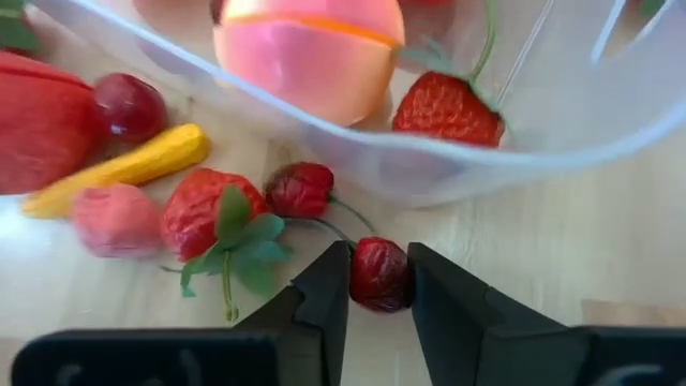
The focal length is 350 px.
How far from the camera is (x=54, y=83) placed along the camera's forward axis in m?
0.111

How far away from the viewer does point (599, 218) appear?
0.117m

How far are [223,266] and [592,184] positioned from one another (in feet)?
0.415

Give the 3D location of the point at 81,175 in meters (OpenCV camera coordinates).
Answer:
(-0.090, -0.007, 0.117)

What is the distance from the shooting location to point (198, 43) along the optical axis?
0.458 feet

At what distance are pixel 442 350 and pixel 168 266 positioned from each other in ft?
0.312

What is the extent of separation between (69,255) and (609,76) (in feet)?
0.684

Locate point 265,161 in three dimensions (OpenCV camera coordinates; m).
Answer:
(-0.030, -0.013, 0.128)

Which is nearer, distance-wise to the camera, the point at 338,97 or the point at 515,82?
the point at 338,97

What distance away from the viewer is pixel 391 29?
93 millimetres

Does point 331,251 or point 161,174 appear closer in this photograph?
point 331,251

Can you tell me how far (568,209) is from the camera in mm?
119

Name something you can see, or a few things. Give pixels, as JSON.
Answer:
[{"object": "tupperware", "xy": [450, 161]}]

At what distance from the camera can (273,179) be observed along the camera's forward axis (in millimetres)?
118

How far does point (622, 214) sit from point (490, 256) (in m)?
0.048

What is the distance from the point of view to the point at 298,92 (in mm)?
94

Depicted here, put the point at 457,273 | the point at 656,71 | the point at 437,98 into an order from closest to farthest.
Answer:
1. the point at 457,273
2. the point at 437,98
3. the point at 656,71

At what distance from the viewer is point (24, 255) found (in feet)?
0.409
